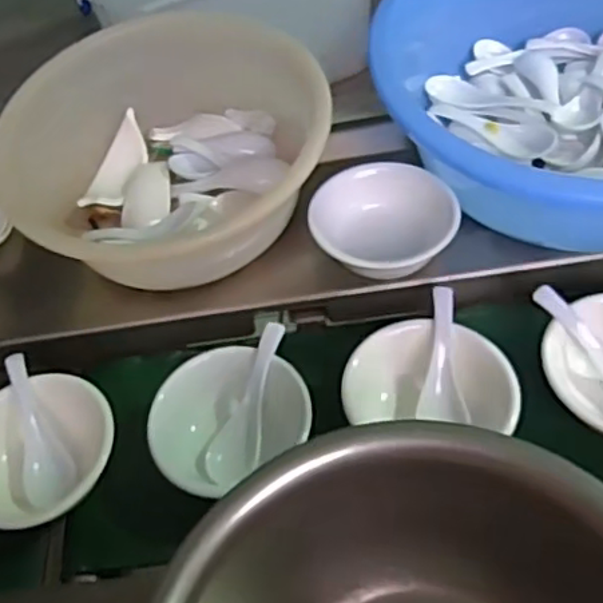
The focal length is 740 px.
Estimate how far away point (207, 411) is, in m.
0.518
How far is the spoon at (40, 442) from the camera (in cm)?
54.8
